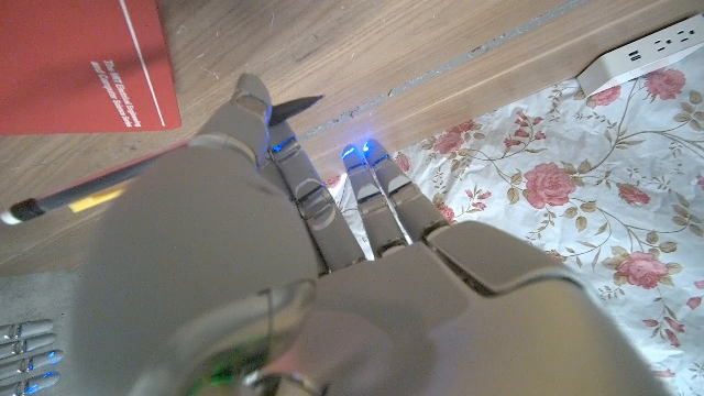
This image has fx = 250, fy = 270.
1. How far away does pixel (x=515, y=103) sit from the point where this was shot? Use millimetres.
Somewhere near 516 mm.
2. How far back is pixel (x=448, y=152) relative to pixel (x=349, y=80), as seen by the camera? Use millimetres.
Just about 257 mm.
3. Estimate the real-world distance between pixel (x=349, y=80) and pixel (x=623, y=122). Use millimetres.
It comes to 533 mm.
